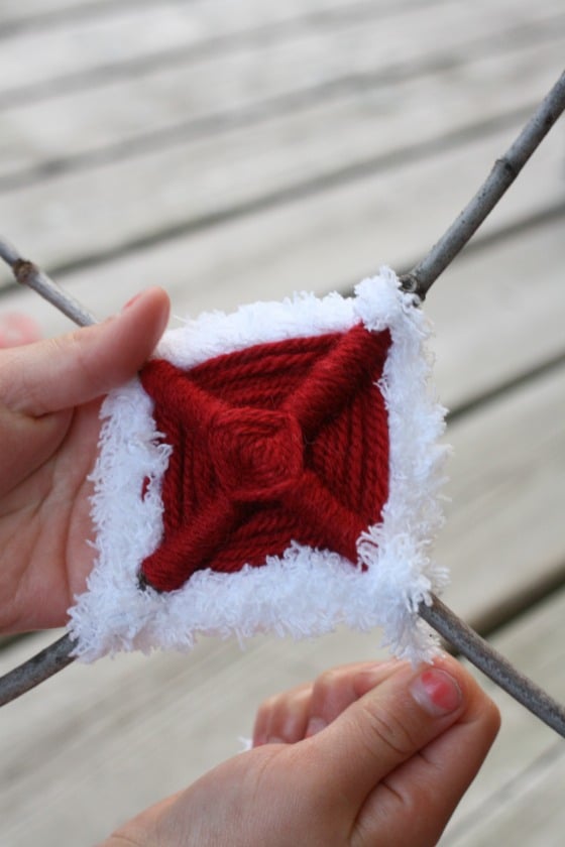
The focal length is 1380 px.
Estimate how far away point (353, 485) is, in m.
0.363
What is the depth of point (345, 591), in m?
0.354
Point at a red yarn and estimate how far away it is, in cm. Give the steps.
Pixel: (270, 453)
Endpoints: (141, 566), (389, 344)
Size in the image = sqrt((389 - 141)**2 + (566 - 344)**2) = 333 px
True size ~ 8.8 cm
Distance = focal length * true size / size in the image = 1380 * 8.8 / 333 = 36.5 cm
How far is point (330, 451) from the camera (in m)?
0.366
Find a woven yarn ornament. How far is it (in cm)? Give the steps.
Pixel: (269, 480)
Endpoints: (79, 655), (427, 335)
Size in the image = sqrt((427 - 79)**2 + (655 - 335)**2) = 473 px
True size ~ 12.5 cm
Distance = focal length * true size / size in the image = 1380 * 12.5 / 473 = 36.5 cm
